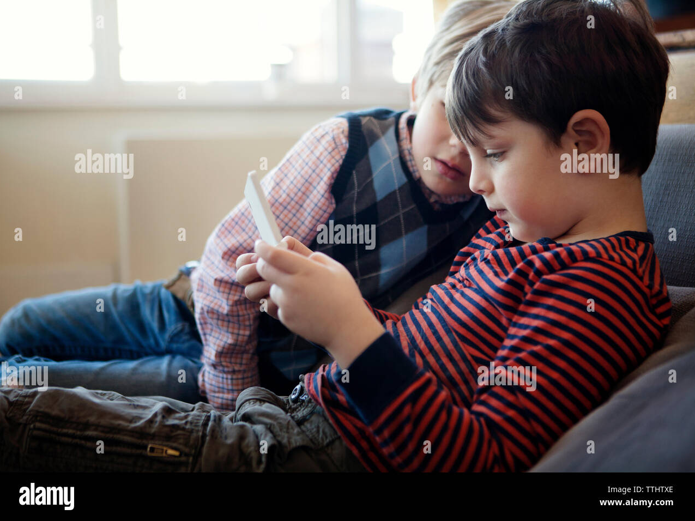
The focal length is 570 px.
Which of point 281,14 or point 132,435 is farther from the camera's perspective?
point 281,14

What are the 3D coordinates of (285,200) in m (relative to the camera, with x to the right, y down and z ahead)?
(-0.11, -0.11, 1.04)

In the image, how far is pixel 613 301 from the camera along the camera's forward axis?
0.59m

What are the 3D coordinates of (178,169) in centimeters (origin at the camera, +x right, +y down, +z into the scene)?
(-64, -35, 216)

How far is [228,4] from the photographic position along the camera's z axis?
254 centimetres

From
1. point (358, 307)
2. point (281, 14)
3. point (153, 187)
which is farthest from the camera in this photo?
point (281, 14)

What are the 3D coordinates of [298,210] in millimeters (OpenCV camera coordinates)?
(-90, -91, 1042)

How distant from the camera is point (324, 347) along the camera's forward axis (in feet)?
2.01

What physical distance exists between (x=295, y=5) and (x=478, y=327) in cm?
234

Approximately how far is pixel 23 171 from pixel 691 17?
2367 mm

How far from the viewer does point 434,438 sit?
0.56 metres

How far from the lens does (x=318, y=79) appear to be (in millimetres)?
2728

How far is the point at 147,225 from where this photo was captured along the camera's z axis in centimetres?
218

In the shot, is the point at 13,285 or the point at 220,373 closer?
the point at 220,373

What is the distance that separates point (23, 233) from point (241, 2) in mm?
1355

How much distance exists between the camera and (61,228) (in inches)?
89.7

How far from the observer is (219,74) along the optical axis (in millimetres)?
2526

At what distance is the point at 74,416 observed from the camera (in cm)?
63

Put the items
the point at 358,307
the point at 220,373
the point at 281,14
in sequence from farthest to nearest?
the point at 281,14 > the point at 220,373 > the point at 358,307

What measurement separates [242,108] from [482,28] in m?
1.65

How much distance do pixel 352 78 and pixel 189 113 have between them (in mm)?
775

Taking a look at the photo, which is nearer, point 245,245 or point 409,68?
point 245,245

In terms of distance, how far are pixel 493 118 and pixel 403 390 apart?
35 centimetres
